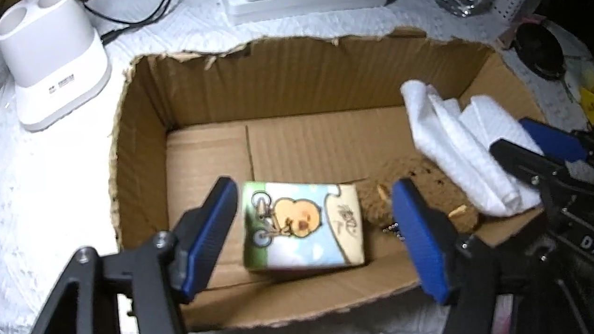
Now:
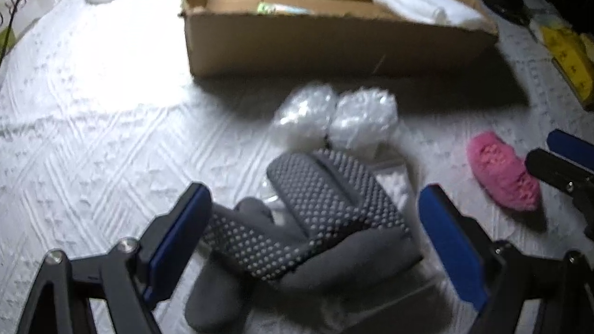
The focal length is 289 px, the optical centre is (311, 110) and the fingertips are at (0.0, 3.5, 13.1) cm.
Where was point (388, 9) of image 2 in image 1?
[439, 169]
